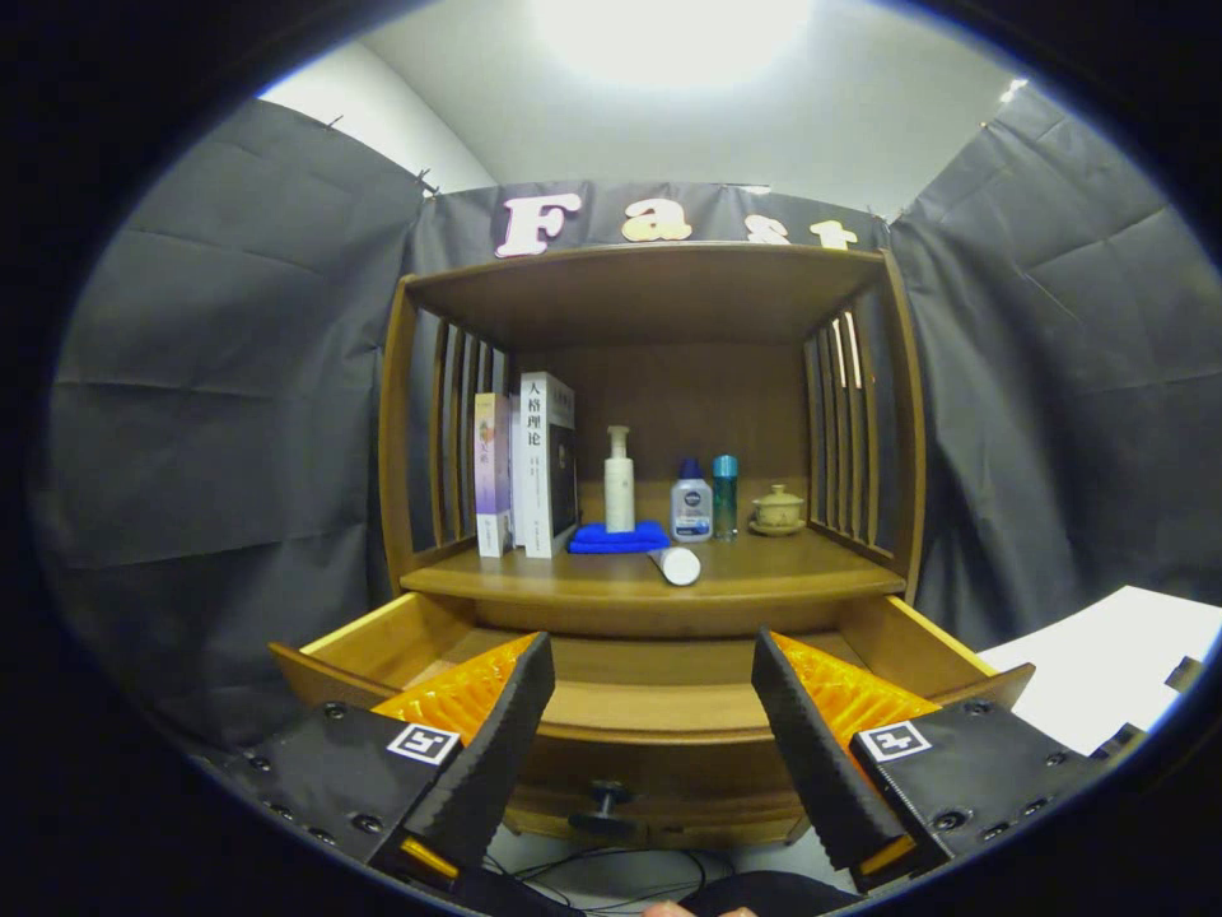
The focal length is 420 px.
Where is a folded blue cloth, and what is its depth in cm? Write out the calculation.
Position in the image: (615, 540)
Edge pixels: (571, 539), (667, 537)
Apparent span = √((667 - 571)² + (539 - 537)²) = 96 px
Actual span ≈ 12.9 cm
Depth = focal length × actual span / apparent span = 420 × 12.9 / 96 = 56.4 cm
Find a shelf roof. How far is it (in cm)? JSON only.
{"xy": [649, 287], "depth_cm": 45.2}
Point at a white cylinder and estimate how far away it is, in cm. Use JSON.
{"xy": [675, 564], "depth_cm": 39.7}
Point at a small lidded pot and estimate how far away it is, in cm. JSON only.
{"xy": [777, 511], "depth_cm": 60.5}
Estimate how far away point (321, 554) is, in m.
0.69
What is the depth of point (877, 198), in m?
1.29
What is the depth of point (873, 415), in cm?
44.3
